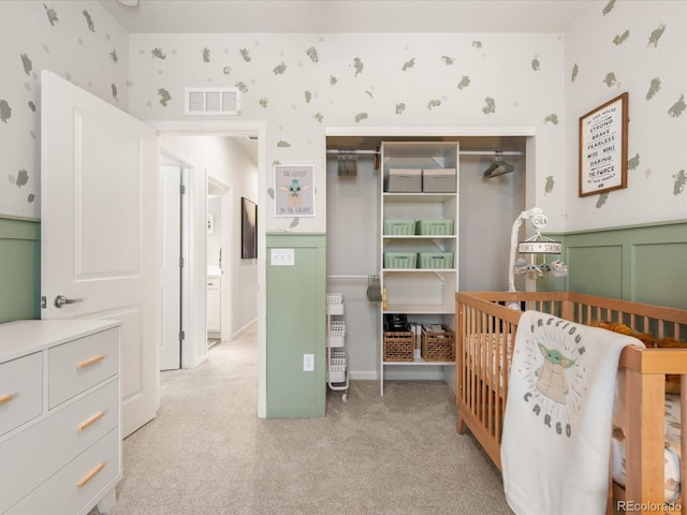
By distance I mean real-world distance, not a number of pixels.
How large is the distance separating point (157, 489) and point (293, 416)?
2.77 feet

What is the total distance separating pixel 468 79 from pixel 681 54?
40.8 inches

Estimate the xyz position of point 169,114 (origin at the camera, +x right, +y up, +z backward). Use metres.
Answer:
(-1.16, 0.95, -2.19)

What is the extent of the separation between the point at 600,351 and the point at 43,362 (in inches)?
64.9

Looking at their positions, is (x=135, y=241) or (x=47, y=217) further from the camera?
(x=135, y=241)

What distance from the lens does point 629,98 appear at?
1696mm

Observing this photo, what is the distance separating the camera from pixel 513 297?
1.99 m

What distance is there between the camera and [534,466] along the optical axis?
1.13 meters

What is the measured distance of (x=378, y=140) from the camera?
251cm

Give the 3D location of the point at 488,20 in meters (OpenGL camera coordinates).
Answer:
(0.92, 1.49, -2.08)

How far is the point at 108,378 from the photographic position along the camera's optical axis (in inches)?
52.6

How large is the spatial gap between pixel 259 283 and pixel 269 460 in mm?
1044

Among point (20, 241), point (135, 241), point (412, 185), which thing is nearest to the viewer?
point (20, 241)

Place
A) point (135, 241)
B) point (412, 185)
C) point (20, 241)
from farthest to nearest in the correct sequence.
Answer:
point (412, 185) > point (135, 241) > point (20, 241)

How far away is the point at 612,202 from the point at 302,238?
1810mm

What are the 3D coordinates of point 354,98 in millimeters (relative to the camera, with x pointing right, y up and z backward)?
(75, 1068, -2209)

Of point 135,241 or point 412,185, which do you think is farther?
point 412,185

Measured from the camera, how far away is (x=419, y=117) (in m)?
2.22

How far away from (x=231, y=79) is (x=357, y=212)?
1.35 metres

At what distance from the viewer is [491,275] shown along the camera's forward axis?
2.84 meters

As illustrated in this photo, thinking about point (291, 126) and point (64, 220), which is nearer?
point (64, 220)

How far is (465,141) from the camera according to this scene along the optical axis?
249 centimetres

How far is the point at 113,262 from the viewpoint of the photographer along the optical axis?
184cm
